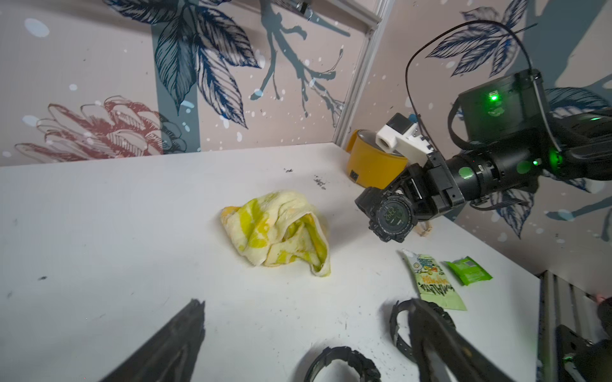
Question: Let me know whether point (88, 291) is farther from the camera than 60 centimetres.
Answer: No

Question: Along the viewing direction, how far away is point (489, 350)?
Answer: 32.2 centimetres

Question: Of the two, point (474, 325) and point (246, 336), which one is farther back?
Answer: Point (474, 325)

Question: If you measured from the camera, would point (147, 223) or point (555, 317) be closer?
Answer: Point (147, 223)

Question: Estimate the distance from the camera to point (245, 257).
Answer: 34.1 centimetres

Question: If I drew a straight line from point (88, 291) to point (489, 350), how long would it be?
Answer: 54.6 centimetres

Question: How far is point (246, 336) from point (245, 257)?
Answer: 11.0 centimetres

